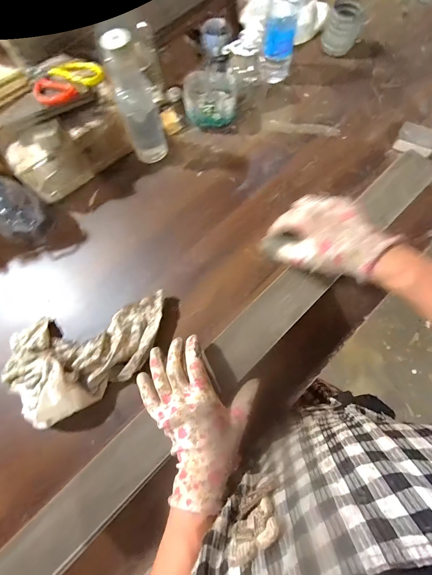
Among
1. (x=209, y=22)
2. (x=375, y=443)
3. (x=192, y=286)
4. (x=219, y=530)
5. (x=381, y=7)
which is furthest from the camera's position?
(x=381, y=7)

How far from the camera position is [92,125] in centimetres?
48.1

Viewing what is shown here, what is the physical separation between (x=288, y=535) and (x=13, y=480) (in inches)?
17.48

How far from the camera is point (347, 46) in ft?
2.04

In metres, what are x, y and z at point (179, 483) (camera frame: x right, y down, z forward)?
(-0.039, 0.208, 0.294)

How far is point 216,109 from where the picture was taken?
538 millimetres

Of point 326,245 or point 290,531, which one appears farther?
point 326,245

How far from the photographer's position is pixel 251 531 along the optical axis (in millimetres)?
213

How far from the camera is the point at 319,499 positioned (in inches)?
8.02

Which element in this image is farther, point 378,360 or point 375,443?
point 378,360

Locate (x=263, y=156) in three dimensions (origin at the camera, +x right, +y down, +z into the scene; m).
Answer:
(0.096, -0.266, 0.563)

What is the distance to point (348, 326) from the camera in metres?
0.47

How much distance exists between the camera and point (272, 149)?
565 millimetres

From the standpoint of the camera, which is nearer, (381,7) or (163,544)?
(163,544)

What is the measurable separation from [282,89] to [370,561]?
75.3 cm

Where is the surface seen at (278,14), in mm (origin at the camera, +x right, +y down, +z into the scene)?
(116, -508, 514)

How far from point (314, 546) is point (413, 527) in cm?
6.1

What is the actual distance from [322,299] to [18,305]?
54.3cm

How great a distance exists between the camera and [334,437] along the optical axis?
0.839ft

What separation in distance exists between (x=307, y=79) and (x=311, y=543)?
80.0 cm

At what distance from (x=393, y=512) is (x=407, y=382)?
1.30 metres

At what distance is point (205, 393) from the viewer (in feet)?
1.02

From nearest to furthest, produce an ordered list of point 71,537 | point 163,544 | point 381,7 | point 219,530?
point 219,530
point 163,544
point 71,537
point 381,7
